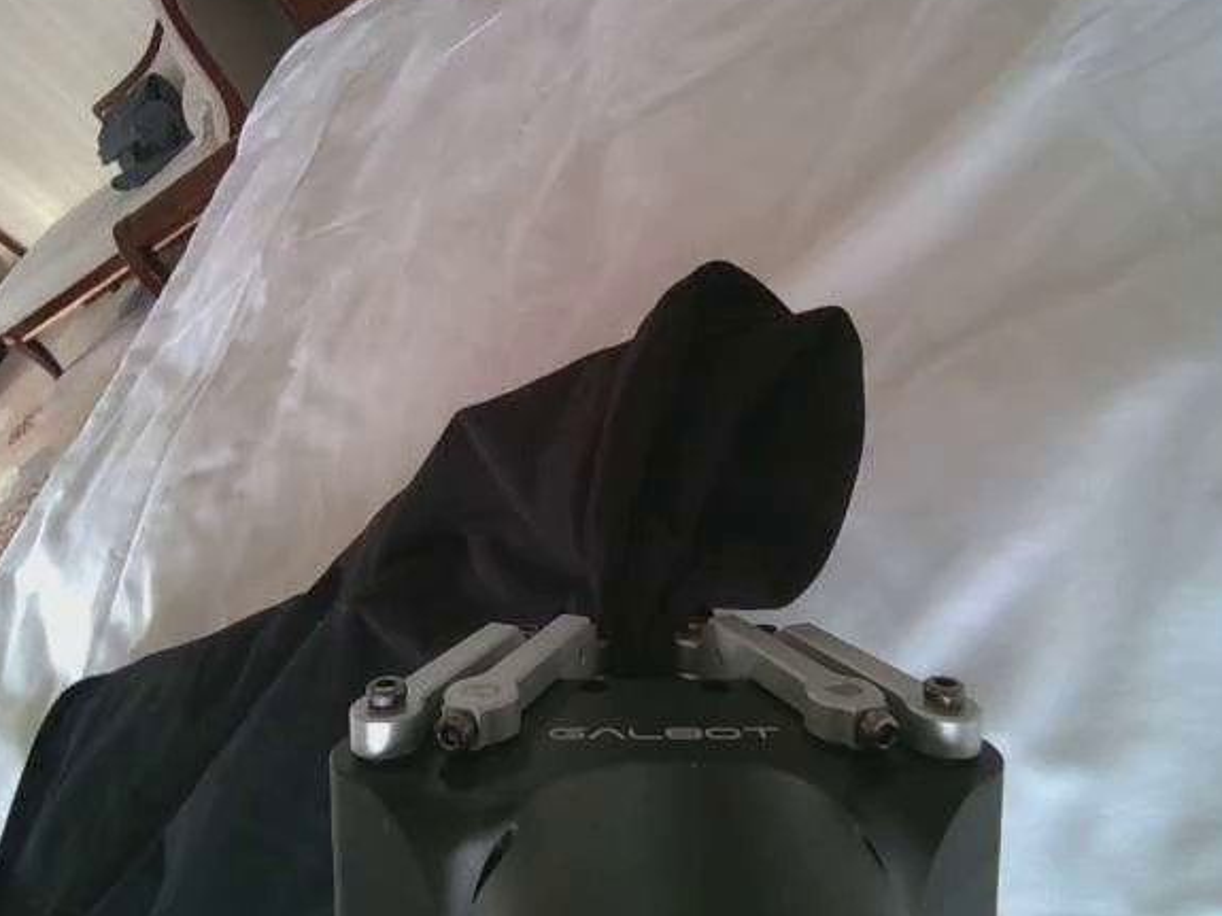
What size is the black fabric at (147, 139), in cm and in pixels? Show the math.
Real span ≈ 29.0 cm
Edge pixels: (114, 104), (166, 160)
Span in the image = √((166 - 114)² + (160 - 104)²) = 76 px
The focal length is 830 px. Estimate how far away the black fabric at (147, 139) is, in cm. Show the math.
Distance = focal length · real span / span in the image = 830 · 29.0 / 76 = 316.7 cm
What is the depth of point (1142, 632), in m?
0.23
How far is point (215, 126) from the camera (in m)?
2.85
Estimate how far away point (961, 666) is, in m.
0.25
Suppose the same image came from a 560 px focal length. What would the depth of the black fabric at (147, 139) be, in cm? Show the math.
Distance = focal length · real span / span in the image = 560 · 29.0 / 76 = 213.7 cm
